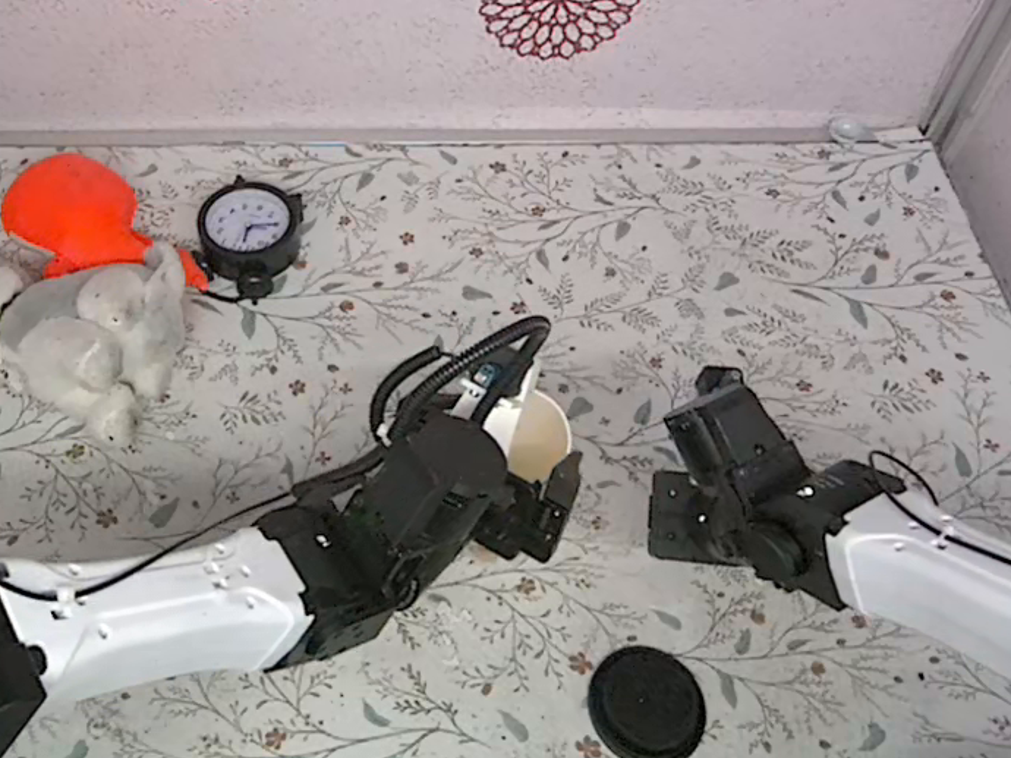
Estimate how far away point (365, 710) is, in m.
0.84
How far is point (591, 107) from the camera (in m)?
1.27
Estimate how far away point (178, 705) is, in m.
0.85
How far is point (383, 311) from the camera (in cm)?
109.0
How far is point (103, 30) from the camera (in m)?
1.16
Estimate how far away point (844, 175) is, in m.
1.21
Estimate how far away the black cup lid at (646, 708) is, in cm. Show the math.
Edge pixels: (585, 708), (706, 708)
Physical size ≈ 9.3 cm
Apparent size = 706 - 585 = 121 px
Focal length ≈ 1090 px
Depth = focal length * physical size / apparent size = 1090 * 9.3 / 121 = 83.8 cm
